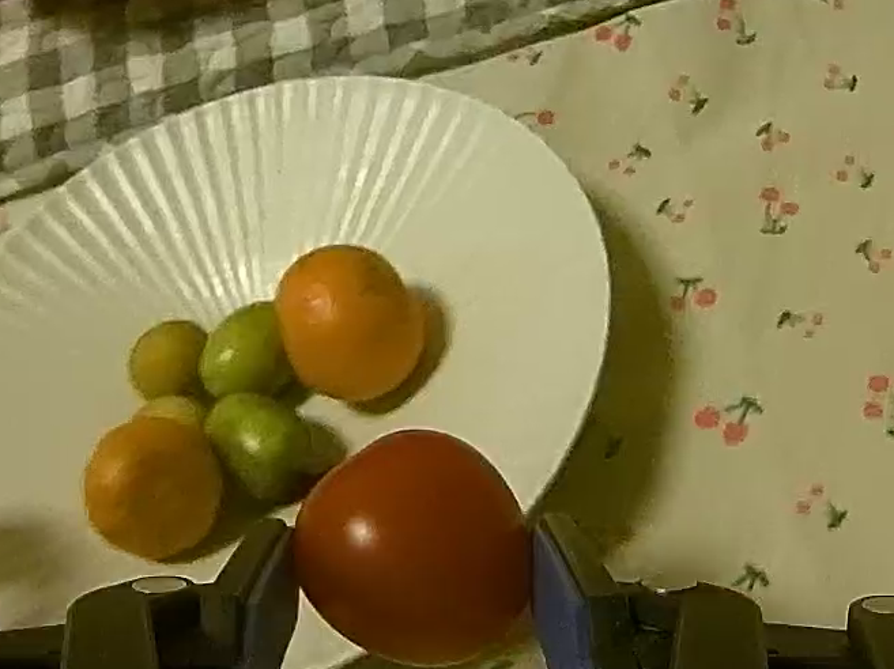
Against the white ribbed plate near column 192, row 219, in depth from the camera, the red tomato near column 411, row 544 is closer.
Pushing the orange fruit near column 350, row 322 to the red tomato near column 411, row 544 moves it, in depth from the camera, closer
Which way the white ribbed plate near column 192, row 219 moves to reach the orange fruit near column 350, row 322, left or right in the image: right.
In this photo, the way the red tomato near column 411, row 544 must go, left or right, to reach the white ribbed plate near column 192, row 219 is left.
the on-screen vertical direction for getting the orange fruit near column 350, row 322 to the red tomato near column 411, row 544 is down
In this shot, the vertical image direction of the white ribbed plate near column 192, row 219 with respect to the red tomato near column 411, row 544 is up.
